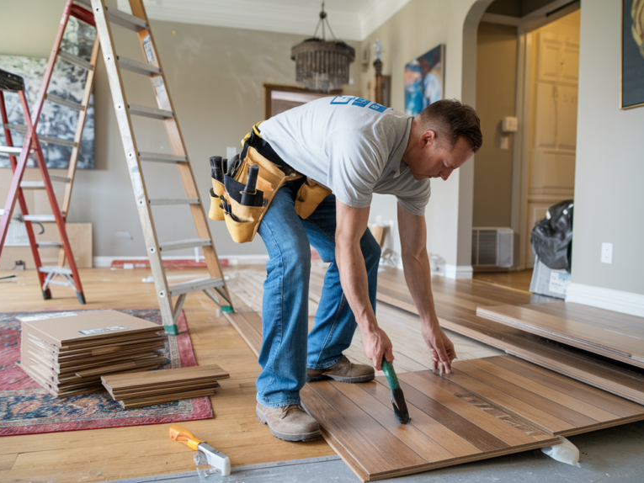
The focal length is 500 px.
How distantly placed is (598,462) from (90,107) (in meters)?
5.62

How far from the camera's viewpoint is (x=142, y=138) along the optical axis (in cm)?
563

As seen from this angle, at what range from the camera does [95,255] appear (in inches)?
219

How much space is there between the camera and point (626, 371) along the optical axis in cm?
185

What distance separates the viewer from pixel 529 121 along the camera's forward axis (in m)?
4.75

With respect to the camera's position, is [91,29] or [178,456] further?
[91,29]

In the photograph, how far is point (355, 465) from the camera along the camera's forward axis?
1.25 metres

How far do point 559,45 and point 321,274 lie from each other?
325 centimetres

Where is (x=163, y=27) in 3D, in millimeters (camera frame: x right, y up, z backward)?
(-1801, 2438, -5716)

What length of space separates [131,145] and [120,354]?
115 centimetres

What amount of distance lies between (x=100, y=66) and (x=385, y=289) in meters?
4.21

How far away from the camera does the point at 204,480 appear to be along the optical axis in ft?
3.94

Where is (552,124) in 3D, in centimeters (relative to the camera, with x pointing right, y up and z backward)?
(223, 113, -487)

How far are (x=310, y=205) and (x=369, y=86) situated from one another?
4.67 meters

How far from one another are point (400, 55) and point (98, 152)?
11.3 feet

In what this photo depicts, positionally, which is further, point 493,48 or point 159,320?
point 493,48

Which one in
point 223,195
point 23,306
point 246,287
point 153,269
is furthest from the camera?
point 246,287

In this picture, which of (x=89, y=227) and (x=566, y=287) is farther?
(x=89, y=227)

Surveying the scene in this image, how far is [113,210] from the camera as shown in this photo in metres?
5.59

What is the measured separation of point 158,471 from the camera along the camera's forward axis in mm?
1225

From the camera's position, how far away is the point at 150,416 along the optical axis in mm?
1537

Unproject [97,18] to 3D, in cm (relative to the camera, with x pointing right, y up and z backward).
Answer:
(-114, 113, -255)

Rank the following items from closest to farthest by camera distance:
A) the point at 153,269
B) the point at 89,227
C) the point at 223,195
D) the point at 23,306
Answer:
the point at 223,195
the point at 153,269
the point at 23,306
the point at 89,227
